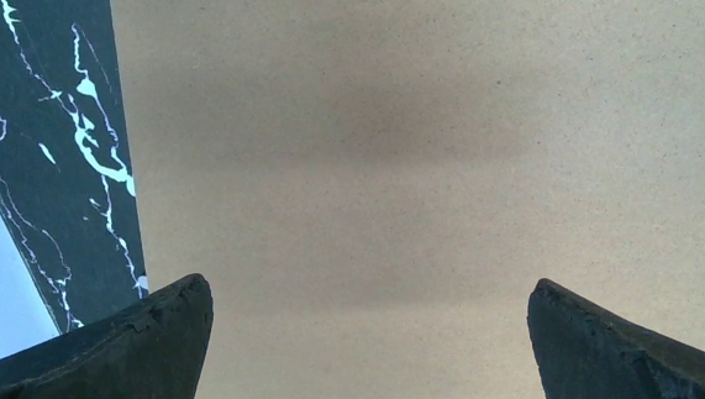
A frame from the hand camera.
Operator: How far is point (279, 357) from me, looking through this camera in mm? Tell me briefly.
Robot: Somewhere near 270 mm.
Operator: Tell me: point (364, 111) or point (354, 314), which is nearer the camera? Answer in a sentence.
Robot: The nearer one is point (364, 111).
Operator: What's the depth of point (464, 273) in this frame in mm? Answer in a sentence.
Robot: Point (464, 273) sits about 233 mm away.
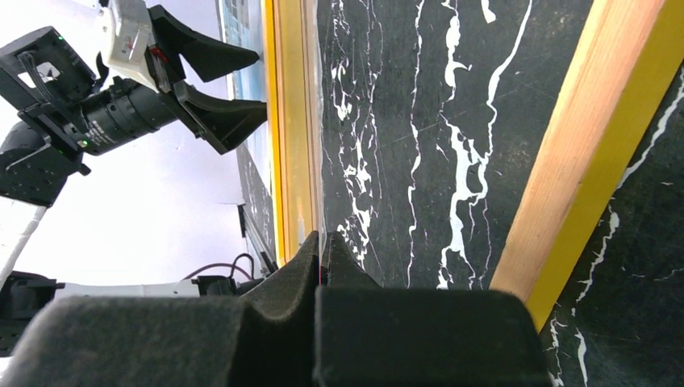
Operator: How far is point (599, 33) from me, looking through this camera in mm? Tell me briefly.
Robot: Somewhere near 91 mm.
Operator: Tell me: point (650, 114) or point (523, 127), which is nearer the camera? Answer in a sentence.
Robot: The nearer one is point (650, 114).
Operator: What's the depth of point (376, 133) in this frame in mm? Answer in a sentence.
Robot: Point (376, 133) sits about 225 mm away.
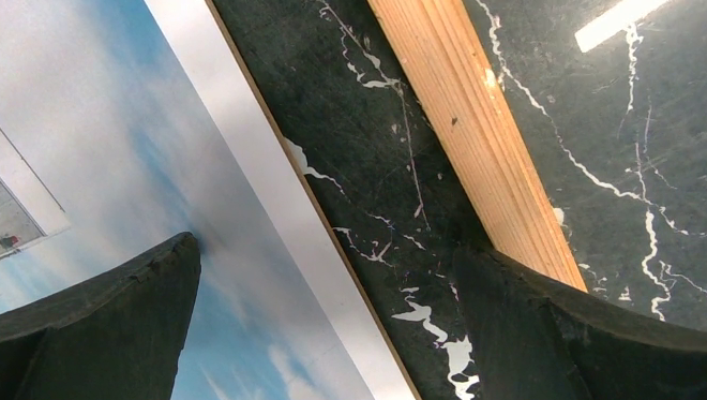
Operator: How far is point (590, 142) from me, looking through this camera in mm? Tell me briefly.
Robot: Somewhere near 137 mm.
Operator: Tell me: point (619, 256) or point (167, 332), which is nearer the camera? Answer in a sentence.
Robot: The nearer one is point (167, 332).
Operator: What's the depth of point (464, 15) in this frame in mm? Answer in a sentence.
Robot: Point (464, 15) sits about 118 mm away.
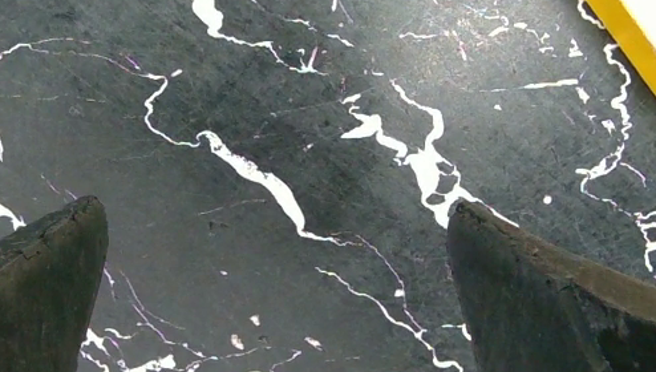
Operator: How far is point (442, 239) from me, looking through this camera in mm? Tell me briefly.
Robot: Somewhere near 208 mm.
Operator: Tell me: point (332, 266) or point (207, 88), which is nearer the camera? Answer in a sentence.
Robot: The nearer one is point (207, 88).
Operator: What's the depth of point (616, 306) in this frame in mm? Answer in a sentence.
Robot: Point (616, 306) sits about 84 mm away.
